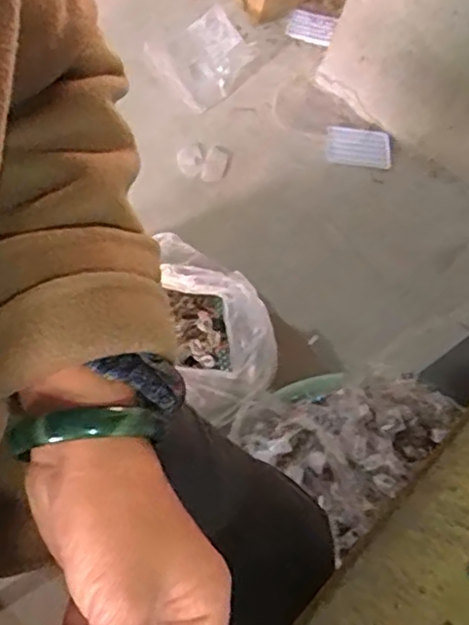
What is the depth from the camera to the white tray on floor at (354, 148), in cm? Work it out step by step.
Edge pixels: (324, 144), (392, 152)
Actual span across the view ~ 13.8 cm
Apparent span = sqrt((392 - 324)**2 + (152 - 144)**2) = 68 px
Focal length ~ 640 px
Distance from the camera = focal length * actual span / apparent span = 640 * 13.8 / 68 = 129.9 cm
